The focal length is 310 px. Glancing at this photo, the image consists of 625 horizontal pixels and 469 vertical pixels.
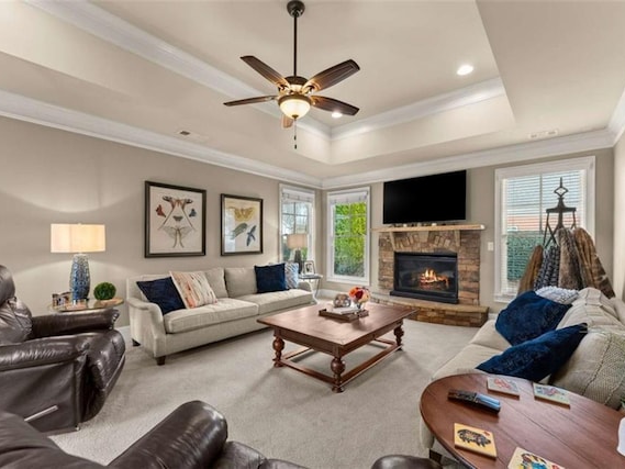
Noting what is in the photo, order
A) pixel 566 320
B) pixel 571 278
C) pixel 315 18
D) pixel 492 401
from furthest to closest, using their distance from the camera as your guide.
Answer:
pixel 571 278 → pixel 315 18 → pixel 566 320 → pixel 492 401

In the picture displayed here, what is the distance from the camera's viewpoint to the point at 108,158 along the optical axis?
3.65 m

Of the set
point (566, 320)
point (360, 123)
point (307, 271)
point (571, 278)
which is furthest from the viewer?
point (307, 271)

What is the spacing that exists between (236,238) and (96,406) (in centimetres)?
320

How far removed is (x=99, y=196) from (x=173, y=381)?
233 cm

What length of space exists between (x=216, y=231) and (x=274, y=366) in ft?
8.12

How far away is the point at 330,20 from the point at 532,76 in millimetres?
1763

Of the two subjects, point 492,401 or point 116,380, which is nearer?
point 492,401

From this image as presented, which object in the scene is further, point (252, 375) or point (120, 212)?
point (120, 212)

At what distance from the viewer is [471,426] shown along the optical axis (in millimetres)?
1165

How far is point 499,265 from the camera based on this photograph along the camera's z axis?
15.5 ft

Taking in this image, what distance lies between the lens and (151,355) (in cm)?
328

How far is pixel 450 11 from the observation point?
102 inches

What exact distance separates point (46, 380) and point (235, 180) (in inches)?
146

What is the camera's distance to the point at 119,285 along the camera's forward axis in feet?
12.2

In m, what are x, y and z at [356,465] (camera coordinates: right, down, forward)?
(0.25, 1.33, 1.79)

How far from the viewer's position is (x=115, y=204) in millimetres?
3724

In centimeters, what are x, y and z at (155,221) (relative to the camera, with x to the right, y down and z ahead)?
(-209, -18, 407)

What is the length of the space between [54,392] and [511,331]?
3.35 m

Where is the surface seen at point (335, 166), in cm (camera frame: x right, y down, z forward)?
(40, -121, 551)

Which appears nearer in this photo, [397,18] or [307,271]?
[397,18]

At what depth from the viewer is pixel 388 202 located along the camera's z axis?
578cm

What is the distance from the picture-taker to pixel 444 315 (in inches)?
186
